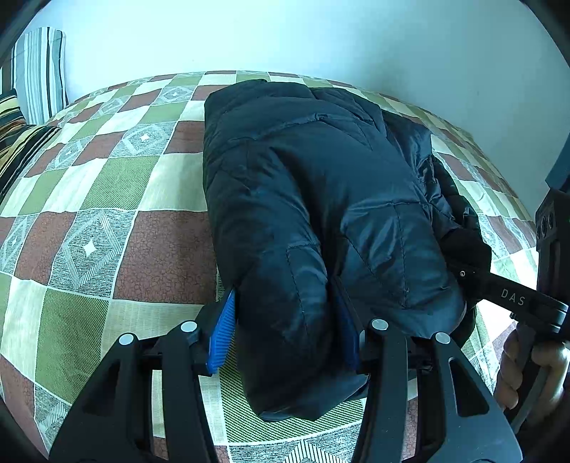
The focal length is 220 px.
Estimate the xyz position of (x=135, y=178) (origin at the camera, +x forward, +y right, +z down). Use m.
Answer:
(0.231, -0.195, -0.068)

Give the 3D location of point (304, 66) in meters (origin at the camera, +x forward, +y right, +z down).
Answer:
(0.596, 0.063, -0.559)

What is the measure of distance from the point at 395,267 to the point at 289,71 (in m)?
0.748

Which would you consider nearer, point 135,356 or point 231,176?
point 135,356

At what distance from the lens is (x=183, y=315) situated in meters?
0.147

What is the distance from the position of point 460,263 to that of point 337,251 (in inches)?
4.90

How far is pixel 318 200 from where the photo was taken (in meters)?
0.126

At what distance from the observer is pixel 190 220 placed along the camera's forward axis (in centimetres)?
20.9

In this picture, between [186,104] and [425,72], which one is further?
[425,72]

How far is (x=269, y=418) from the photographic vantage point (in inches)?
3.22

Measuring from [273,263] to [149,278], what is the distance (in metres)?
0.128

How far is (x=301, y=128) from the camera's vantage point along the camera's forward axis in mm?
159

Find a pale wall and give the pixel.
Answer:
(285, 36)

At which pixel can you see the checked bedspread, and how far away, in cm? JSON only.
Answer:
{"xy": [106, 221], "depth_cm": 18.5}

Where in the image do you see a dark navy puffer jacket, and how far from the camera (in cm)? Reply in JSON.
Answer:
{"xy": [314, 171], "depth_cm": 13.2}

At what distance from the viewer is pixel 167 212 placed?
8.25 inches

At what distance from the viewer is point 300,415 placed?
0.078 metres

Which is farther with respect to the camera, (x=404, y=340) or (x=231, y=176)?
(x=231, y=176)

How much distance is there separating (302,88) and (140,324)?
0.935ft

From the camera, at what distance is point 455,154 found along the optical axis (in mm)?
477
